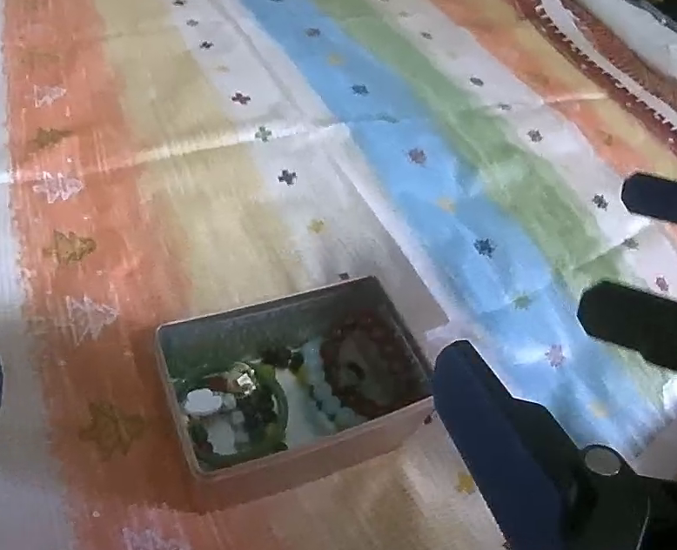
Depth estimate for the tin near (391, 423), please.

277 millimetres

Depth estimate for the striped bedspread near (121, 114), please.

460 millimetres

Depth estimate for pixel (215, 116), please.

484 millimetres

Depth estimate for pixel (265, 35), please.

603 millimetres

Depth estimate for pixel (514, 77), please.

695 millimetres

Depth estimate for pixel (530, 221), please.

504 millimetres

